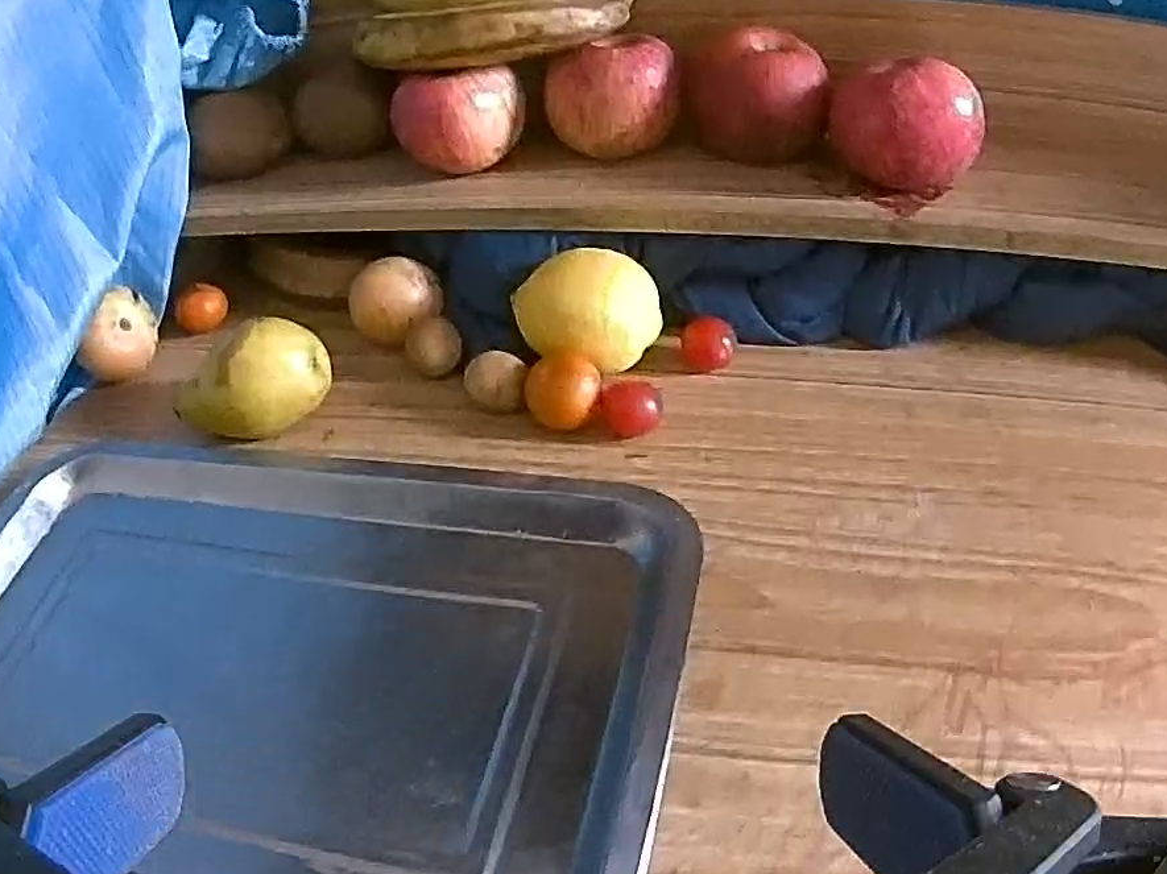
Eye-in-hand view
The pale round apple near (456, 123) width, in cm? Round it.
It's about 6 cm across.
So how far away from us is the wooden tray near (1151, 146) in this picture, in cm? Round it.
That's 39 cm.
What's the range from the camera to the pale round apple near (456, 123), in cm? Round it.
Roughly 43 cm from the viewpoint.
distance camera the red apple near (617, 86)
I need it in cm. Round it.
Approximately 41 cm.
